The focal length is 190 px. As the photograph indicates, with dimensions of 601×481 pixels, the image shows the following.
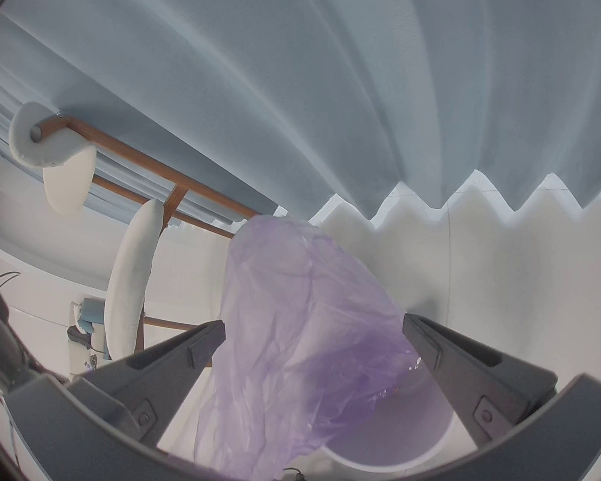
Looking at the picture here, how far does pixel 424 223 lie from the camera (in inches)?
16.98

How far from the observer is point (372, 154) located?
13.16 inches

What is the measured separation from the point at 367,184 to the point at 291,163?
18.6 cm

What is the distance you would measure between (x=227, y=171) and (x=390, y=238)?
492 millimetres

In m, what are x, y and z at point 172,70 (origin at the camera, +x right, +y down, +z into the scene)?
(-0.214, -0.268, 0.213)

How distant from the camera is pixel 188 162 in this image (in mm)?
452

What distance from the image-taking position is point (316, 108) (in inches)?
9.10

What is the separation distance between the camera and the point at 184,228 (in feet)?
4.093

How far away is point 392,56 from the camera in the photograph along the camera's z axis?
13.5 cm

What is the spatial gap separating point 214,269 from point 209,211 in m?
0.299

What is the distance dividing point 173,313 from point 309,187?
1.134 metres

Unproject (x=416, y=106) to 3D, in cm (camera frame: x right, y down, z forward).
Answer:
(13.6, -15.7, 17.3)

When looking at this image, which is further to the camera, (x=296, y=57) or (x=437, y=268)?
(x=437, y=268)

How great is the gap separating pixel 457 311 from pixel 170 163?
0.775m

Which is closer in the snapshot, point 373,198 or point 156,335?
point 373,198

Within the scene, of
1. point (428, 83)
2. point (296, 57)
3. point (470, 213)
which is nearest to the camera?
point (428, 83)

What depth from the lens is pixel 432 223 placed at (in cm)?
41.8

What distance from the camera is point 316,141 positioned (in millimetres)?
266

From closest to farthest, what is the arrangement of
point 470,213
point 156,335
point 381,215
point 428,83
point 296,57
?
point 428,83 < point 296,57 < point 470,213 < point 381,215 < point 156,335

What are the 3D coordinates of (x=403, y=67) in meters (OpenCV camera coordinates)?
(0.104, -0.176, 0.137)

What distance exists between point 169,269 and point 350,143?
4.653 ft

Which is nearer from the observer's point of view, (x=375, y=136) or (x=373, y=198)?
(x=375, y=136)

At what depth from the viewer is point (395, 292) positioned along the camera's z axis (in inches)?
17.01
